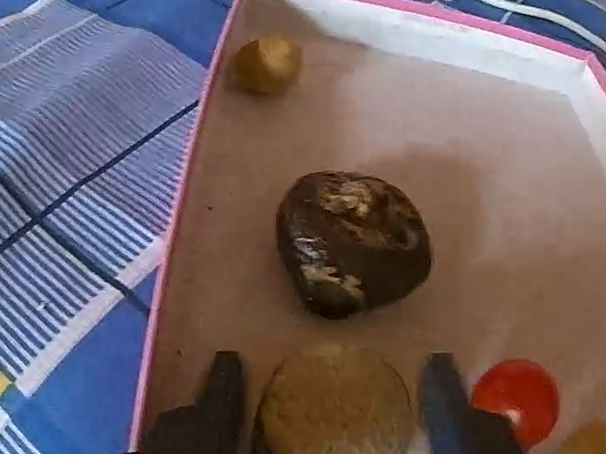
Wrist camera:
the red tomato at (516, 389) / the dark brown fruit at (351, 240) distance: 61 mm
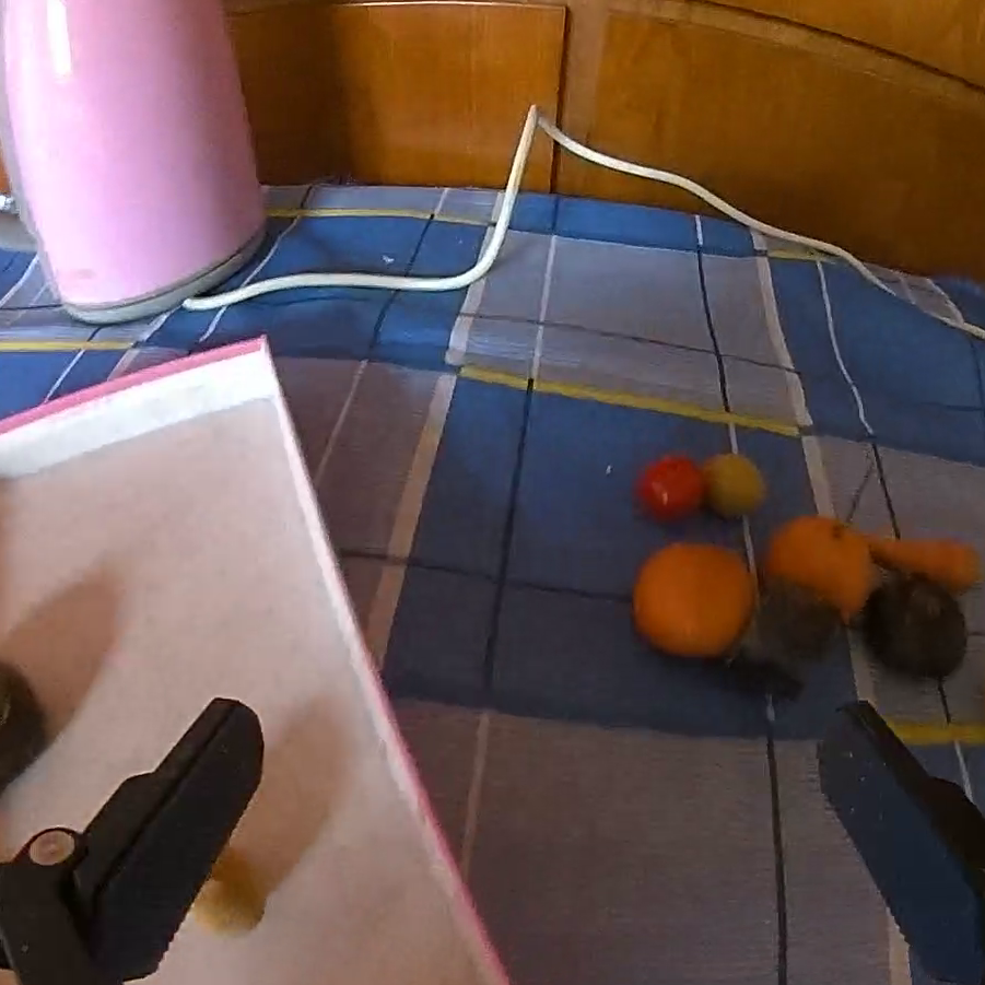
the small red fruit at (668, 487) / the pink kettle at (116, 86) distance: 326 mm
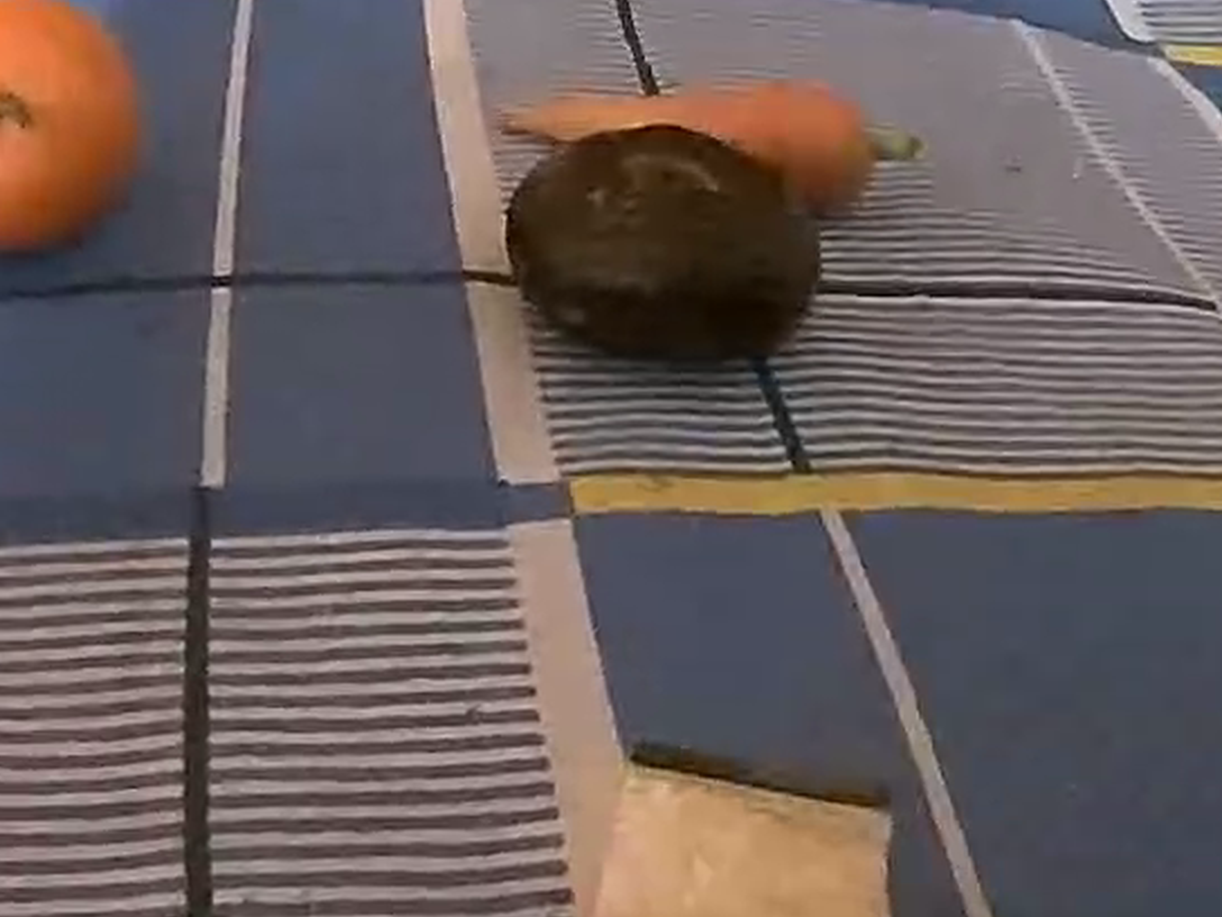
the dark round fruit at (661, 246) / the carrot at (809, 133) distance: 53 mm
